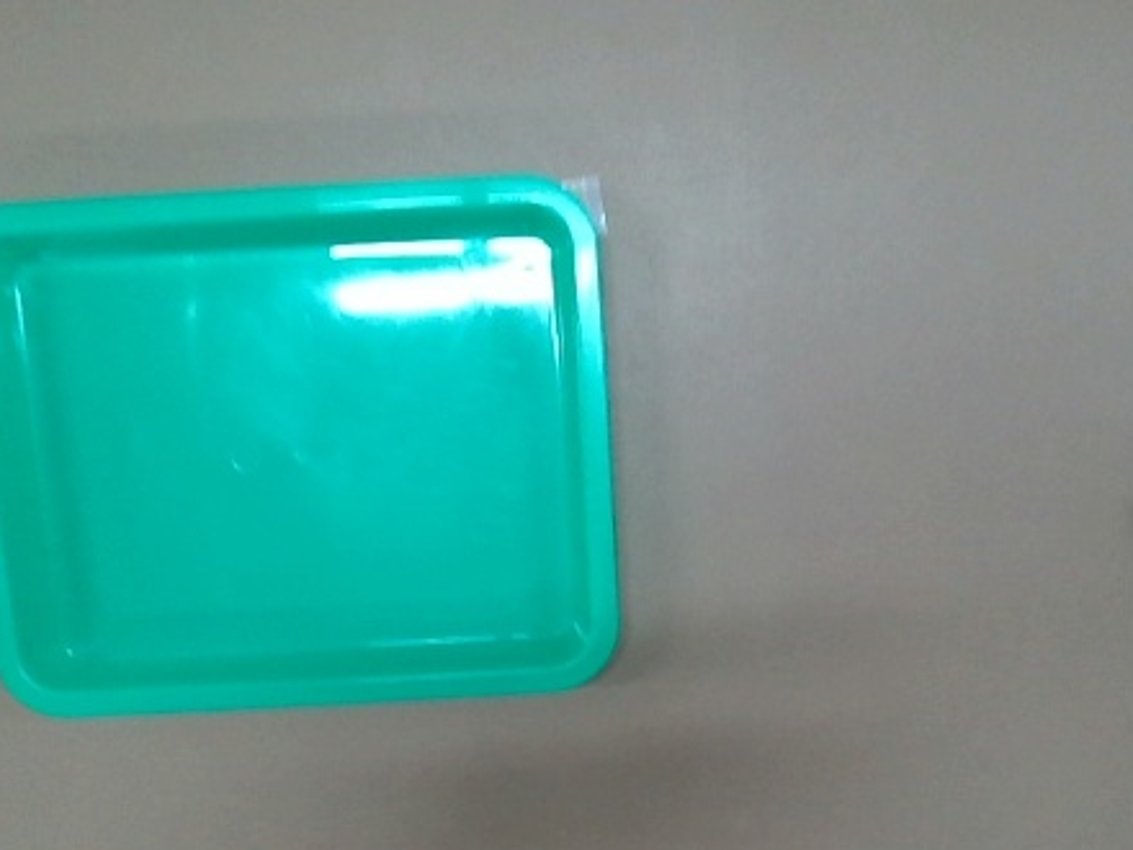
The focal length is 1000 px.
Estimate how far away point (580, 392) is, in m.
0.506
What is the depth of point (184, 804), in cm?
56.7
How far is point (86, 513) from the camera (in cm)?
53.9
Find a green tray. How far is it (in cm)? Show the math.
Position in the image: (279, 686)
Opposite edges: (264, 189), (294, 706)
Size in pixels = sqrt((294 - 264)^2 + (706 - 189)^2) = 518 px
Real size: about 26.3 cm
Distance = focal length * real size / size in pixels = 1000 * 26.3 / 518 = 50.8 cm
